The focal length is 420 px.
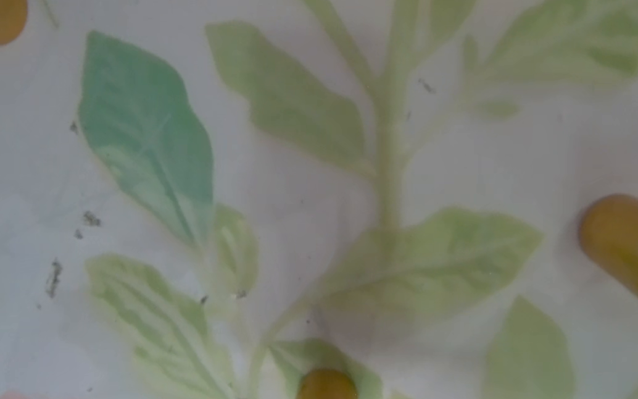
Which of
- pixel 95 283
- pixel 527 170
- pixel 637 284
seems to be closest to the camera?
pixel 637 284

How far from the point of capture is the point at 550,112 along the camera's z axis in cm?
9.7

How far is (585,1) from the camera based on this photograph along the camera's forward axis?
0.091 meters

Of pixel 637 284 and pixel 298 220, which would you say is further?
pixel 298 220

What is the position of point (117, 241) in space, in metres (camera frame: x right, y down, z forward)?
(-0.055, 0.011, 0.119)

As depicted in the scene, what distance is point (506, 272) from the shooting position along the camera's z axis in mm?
107

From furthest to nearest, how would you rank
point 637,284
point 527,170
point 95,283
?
point 95,283
point 527,170
point 637,284

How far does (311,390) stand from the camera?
0.113 m

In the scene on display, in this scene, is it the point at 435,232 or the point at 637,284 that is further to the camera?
the point at 435,232

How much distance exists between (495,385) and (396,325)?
0.033 meters

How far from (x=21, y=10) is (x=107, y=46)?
0.021 meters

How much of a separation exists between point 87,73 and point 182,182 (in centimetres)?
3.4

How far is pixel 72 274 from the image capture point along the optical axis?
0.404 feet

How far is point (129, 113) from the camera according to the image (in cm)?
11.1

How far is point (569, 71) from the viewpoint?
95 mm

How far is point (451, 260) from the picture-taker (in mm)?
108

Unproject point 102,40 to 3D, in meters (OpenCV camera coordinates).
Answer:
(-0.053, -0.037, 0.107)

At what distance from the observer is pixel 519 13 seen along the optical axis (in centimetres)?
9.3

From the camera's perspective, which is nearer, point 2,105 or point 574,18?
point 574,18

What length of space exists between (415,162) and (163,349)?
0.089m

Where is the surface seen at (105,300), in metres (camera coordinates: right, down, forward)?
(-0.061, 0.027, 0.124)

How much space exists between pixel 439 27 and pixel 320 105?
33 mm

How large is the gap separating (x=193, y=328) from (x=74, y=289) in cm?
3.6
